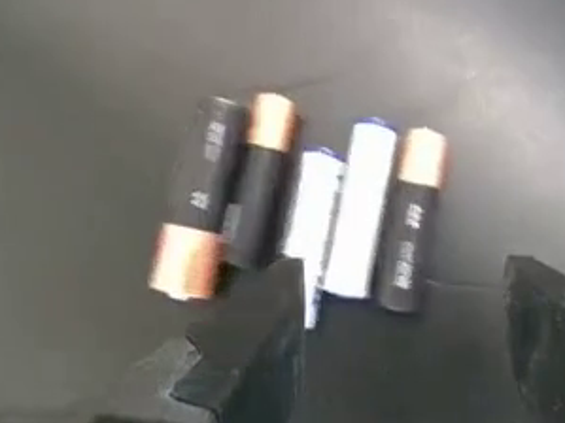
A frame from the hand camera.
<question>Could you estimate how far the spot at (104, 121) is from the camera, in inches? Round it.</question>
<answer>Roughly 7 inches from the viewpoint.</answer>
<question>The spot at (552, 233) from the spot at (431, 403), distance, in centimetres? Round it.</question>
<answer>approx 5 centimetres</answer>
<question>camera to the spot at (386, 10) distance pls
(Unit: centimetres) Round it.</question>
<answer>16 centimetres from the camera.</answer>
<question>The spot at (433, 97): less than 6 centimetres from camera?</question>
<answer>No.</answer>
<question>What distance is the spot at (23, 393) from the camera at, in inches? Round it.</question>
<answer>Estimated at 7 inches.</answer>
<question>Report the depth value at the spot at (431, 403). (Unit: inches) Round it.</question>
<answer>The depth is 6 inches.</answer>
